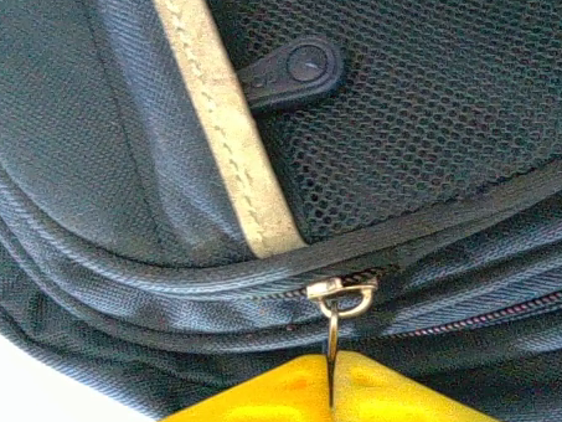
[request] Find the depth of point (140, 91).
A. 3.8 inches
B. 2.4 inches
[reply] A
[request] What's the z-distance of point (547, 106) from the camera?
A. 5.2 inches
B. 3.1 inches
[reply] B
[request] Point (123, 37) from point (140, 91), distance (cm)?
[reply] 1.1 centimetres
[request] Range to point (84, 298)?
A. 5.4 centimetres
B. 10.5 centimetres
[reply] B
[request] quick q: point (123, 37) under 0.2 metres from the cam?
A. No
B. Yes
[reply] B
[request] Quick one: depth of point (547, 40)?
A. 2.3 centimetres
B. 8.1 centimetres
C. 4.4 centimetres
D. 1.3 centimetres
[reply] B
